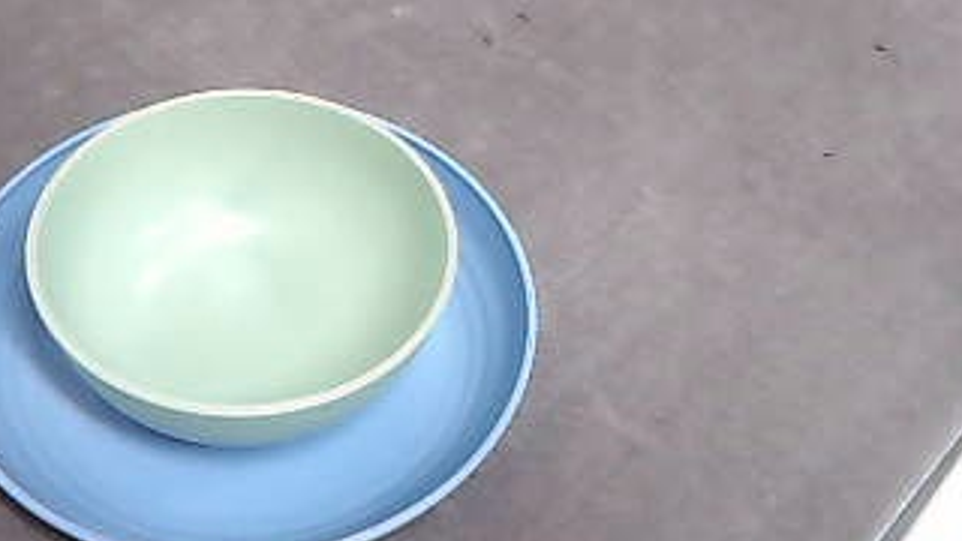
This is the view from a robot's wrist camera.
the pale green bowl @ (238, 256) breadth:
136mm
